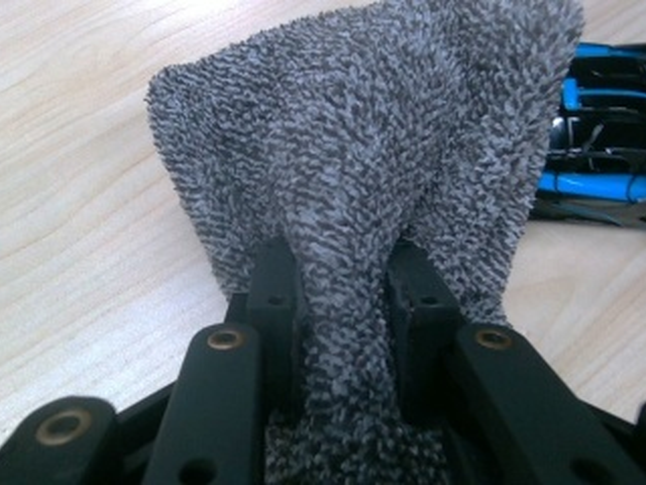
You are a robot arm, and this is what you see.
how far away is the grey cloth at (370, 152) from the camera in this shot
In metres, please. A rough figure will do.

The grey cloth at (370, 152) sits about 0.09 m away.

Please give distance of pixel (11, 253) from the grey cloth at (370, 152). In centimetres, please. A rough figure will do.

~14 cm

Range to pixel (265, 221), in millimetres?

Its depth is about 99 mm.

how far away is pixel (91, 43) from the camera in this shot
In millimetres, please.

I'd say 183 mm.

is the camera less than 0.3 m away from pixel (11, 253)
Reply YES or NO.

YES

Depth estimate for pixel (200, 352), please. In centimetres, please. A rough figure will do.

Roughly 6 cm from the viewpoint.

